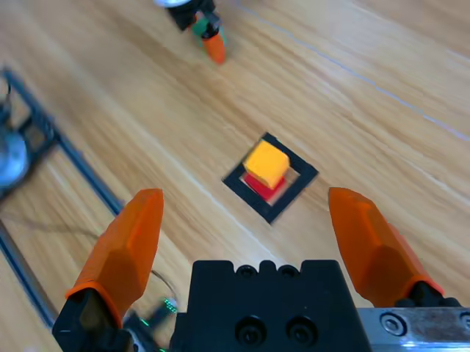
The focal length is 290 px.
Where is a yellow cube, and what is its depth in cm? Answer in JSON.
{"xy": [266, 163], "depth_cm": 34.8}
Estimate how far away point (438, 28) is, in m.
0.42
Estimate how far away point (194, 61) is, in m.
0.52
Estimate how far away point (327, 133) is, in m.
0.42
